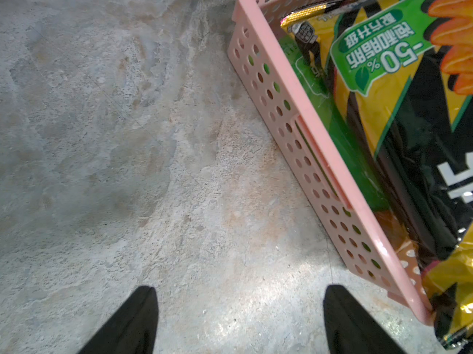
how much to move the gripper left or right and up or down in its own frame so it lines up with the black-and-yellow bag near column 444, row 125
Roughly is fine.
right 12 cm, up 4 cm
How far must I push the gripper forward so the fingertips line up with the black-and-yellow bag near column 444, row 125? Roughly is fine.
about 8 cm
